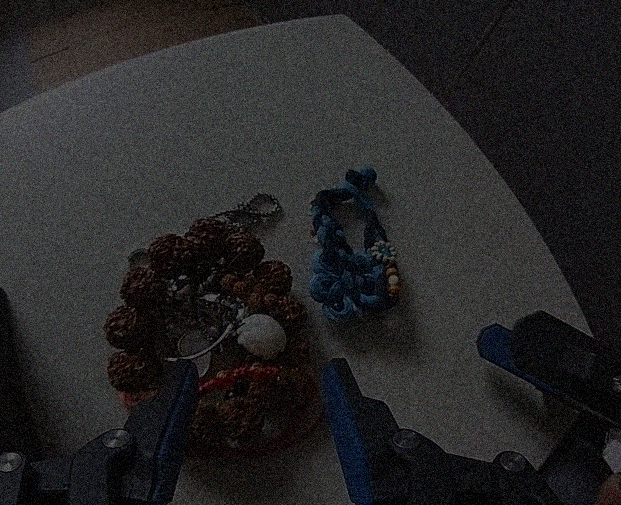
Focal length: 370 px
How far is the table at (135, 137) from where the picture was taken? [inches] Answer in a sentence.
From the viewpoint of this photo, the table at (135, 137) is 7.3 inches away.
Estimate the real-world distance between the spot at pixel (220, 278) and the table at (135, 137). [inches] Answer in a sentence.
The estimated distance from the table at (135, 137) to the spot at pixel (220, 278) is 4.1 inches.
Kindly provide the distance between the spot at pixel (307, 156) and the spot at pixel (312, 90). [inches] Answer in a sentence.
The Euclidean distance from the spot at pixel (307, 156) to the spot at pixel (312, 90) measures 2.4 inches.
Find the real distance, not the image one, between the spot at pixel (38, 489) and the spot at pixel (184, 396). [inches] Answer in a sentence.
The distance from the spot at pixel (38, 489) to the spot at pixel (184, 396) is 1.9 inches.
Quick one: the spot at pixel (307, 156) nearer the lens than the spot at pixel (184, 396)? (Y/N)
N
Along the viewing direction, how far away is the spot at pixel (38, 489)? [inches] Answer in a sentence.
Along the camera's viewing axis, the spot at pixel (38, 489) is 2.0 inches out.
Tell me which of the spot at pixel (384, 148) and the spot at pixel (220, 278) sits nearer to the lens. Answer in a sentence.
Looking at the spot at pixel (384, 148) and the spot at pixel (220, 278), what sits nearer the lens is the spot at pixel (220, 278).
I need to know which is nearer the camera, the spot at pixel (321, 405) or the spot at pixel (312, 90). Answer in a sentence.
In the depth comparison of the spot at pixel (321, 405) and the spot at pixel (312, 90), the closer one is the spot at pixel (321, 405).
